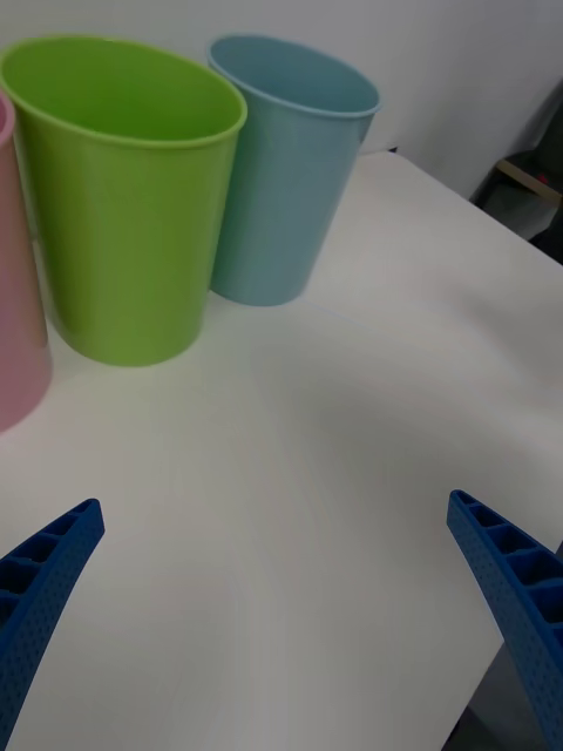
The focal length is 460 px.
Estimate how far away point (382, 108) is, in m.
0.81
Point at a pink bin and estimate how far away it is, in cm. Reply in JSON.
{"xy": [26, 366], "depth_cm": 35.5}
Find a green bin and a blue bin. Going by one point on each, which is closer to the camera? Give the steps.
Green bin: at (129, 176), depth: about 28.9 cm
Blue bin: at (304, 129), depth: about 37.4 cm
Compare the depths: 28.9 < 37.4
Closer: green bin
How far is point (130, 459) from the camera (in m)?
0.38
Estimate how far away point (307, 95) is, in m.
0.49
